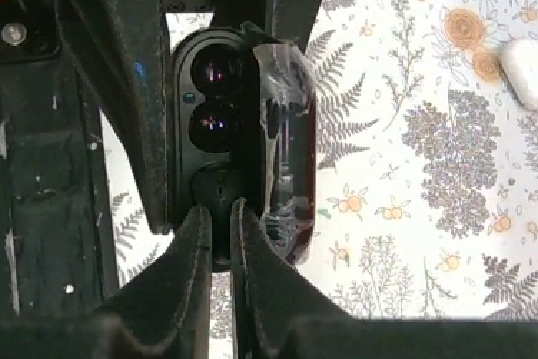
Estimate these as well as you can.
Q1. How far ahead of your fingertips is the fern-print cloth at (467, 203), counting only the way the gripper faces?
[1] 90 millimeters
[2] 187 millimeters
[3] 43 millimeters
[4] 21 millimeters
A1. 2

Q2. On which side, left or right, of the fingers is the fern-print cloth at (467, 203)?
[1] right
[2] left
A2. 1

